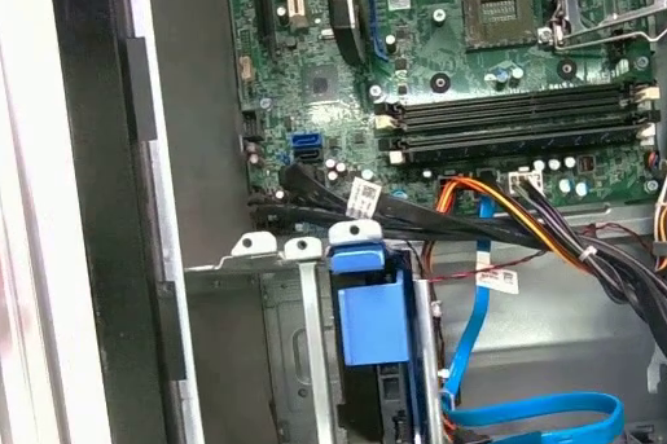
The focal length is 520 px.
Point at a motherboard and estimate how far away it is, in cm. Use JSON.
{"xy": [399, 83], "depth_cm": 30.5}
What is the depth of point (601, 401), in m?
0.193
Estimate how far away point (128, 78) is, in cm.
15.7
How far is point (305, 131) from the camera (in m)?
0.308
